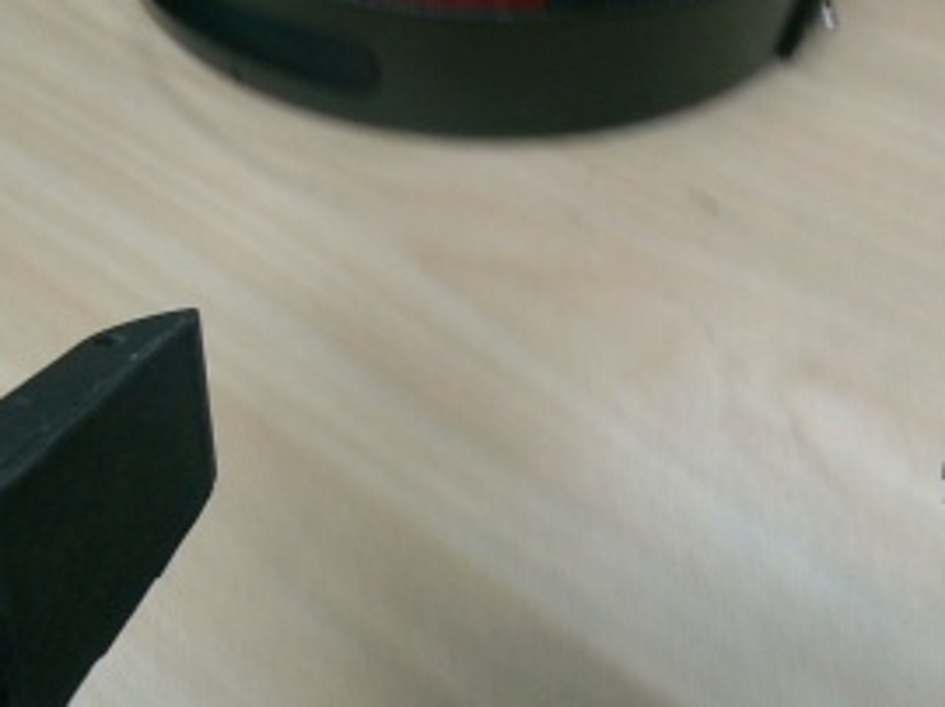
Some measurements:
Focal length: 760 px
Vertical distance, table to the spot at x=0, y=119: 0 mm
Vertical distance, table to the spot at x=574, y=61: 27 mm
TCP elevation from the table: 51 mm
